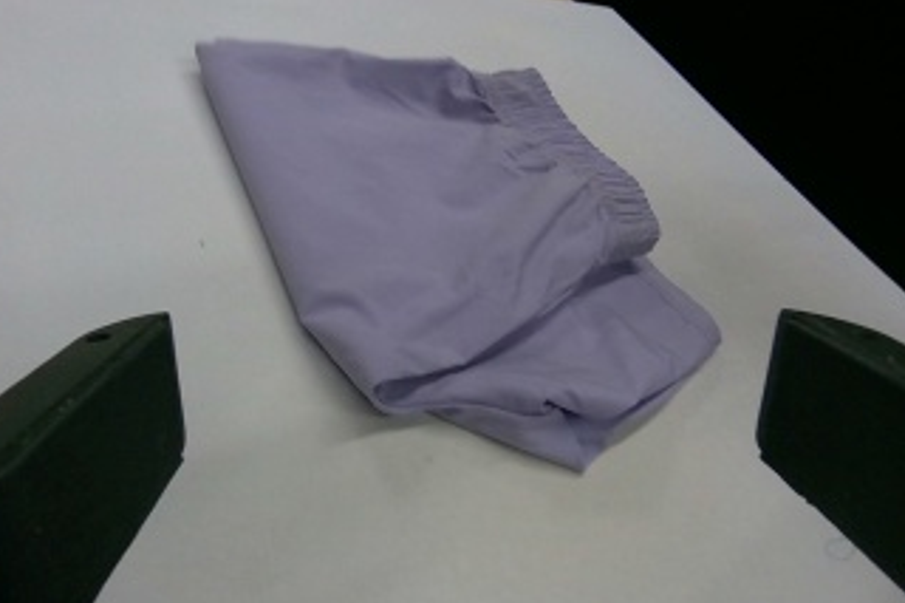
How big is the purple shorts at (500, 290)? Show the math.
Physical size ≈ 24.4 cm
Edge pixels: (282, 44), (622, 427)
Size in the image = √((622 - 282)² + (427 - 44)²) = 512 px
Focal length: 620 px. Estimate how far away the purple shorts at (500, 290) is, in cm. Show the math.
Depth = focal length · physical size / size in the image = 620 · 24.4 / 512 = 29.5 cm
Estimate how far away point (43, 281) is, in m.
0.203
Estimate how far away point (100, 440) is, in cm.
6.7
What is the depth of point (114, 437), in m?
0.070
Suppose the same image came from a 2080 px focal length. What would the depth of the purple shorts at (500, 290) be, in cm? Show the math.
Depth = focal length · physical size / size in the image = 2080 · 24.4 / 512 = 99.1 cm
